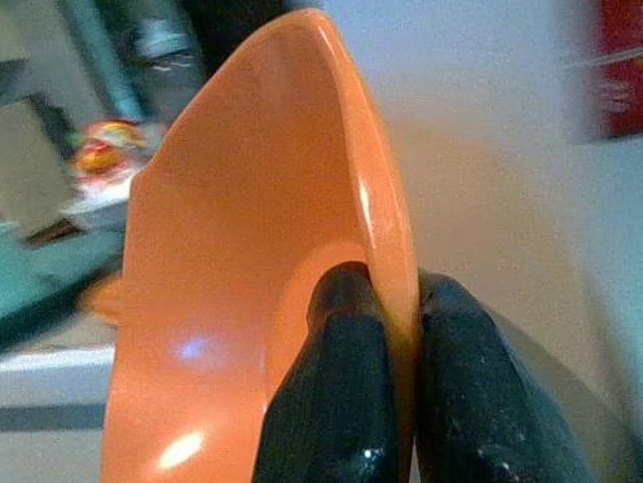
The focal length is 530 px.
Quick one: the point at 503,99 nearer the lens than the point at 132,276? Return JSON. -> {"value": true}
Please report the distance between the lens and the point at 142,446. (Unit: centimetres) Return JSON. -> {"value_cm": 22.9}
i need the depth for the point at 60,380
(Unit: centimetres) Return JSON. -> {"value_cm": 35.1}
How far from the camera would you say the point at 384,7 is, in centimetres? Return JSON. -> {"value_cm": 17.3}
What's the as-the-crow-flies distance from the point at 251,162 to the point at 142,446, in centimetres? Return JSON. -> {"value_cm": 13.1}
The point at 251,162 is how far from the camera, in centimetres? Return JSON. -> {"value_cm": 20.4}
